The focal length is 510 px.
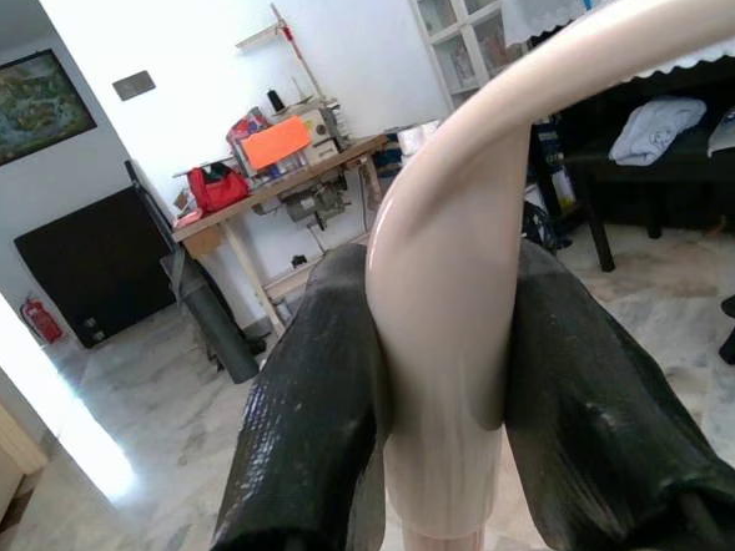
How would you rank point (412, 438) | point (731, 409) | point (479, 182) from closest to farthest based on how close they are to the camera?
point (479, 182), point (412, 438), point (731, 409)

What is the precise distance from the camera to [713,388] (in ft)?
3.475

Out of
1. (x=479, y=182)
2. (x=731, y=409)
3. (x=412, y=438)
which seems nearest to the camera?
(x=479, y=182)

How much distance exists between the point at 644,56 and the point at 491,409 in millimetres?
54

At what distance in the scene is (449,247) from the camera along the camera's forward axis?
0.200 feet

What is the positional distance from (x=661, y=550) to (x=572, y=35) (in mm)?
68

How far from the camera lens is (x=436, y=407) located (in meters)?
0.075

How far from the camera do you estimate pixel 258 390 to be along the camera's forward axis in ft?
0.201

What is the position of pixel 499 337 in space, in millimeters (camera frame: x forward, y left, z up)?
(70, -18, -9)

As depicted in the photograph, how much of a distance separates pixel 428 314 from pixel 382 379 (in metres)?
0.010

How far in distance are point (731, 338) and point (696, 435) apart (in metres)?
1.271

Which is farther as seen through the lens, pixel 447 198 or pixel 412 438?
pixel 412 438

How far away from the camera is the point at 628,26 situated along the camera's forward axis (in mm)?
60

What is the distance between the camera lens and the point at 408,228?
0.060m

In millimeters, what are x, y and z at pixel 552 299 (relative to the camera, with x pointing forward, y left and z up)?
(70, -26, -3)

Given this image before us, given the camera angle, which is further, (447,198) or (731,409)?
(731,409)

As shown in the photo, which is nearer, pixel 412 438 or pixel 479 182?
pixel 479 182

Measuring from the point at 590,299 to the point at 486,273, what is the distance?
0.068ft

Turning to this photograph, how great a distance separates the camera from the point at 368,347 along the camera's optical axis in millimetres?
65

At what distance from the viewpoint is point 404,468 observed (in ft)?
0.284

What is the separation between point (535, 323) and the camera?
6.8 cm

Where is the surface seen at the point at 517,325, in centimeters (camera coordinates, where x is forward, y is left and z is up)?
(7.1, -2.1, -0.7)

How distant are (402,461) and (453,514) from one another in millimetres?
24
